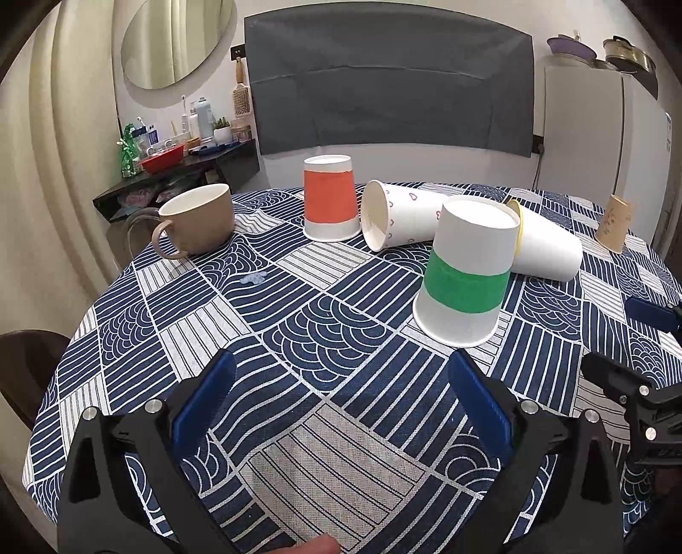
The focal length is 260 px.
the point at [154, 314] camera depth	22cm.
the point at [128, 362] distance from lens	16cm.
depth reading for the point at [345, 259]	27cm.
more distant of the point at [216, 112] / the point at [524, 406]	The point at [216, 112].
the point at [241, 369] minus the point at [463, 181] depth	-79cm.
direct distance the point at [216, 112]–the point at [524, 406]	114cm.
